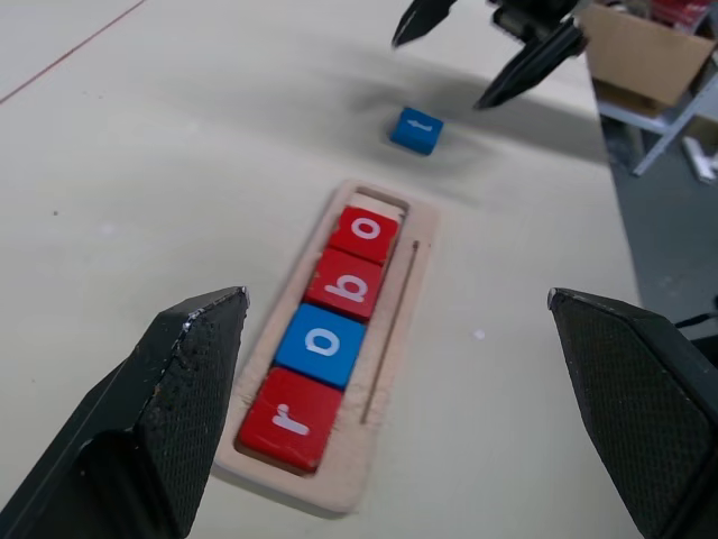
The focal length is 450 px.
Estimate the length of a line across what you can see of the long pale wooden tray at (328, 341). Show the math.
Physical size: about 6.1 cm
Edge pixels: (266, 323), (398, 362)
Size in pixels = sqrt((398 - 266)^2 + (362 - 323)^2) = 138 px
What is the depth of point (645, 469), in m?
0.07
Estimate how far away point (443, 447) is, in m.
0.18
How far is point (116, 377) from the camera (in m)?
0.06
